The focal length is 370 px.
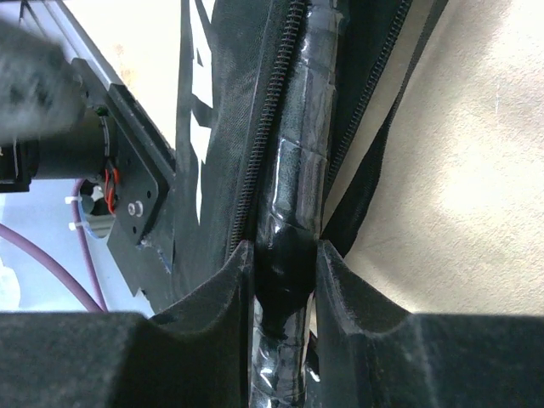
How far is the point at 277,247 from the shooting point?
0.430 ft

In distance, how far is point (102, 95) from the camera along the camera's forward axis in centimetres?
34.5

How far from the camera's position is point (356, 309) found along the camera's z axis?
0.08 meters

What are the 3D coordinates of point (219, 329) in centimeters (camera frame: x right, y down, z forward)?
(-0.9, 2.2, 6.6)

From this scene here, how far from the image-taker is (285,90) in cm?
12.2

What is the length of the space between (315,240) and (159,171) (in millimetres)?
197

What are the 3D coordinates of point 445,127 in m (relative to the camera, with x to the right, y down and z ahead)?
(0.072, -0.032, 0.149)

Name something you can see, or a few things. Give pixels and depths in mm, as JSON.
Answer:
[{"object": "plastic-wrapped black racket handle", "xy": [298, 170], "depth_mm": 125}]

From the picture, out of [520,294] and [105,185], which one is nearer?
[520,294]

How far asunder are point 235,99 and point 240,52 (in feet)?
0.05

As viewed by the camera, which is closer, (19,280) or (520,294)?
(520,294)

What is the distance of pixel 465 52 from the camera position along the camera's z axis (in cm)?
14.1

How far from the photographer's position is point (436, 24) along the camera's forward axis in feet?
0.49

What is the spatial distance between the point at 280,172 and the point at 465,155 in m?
0.08

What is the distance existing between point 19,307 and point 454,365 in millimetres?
743

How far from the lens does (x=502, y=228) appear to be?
137 millimetres

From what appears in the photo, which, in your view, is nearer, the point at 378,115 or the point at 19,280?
the point at 378,115

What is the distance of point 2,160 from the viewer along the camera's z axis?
0.26 metres
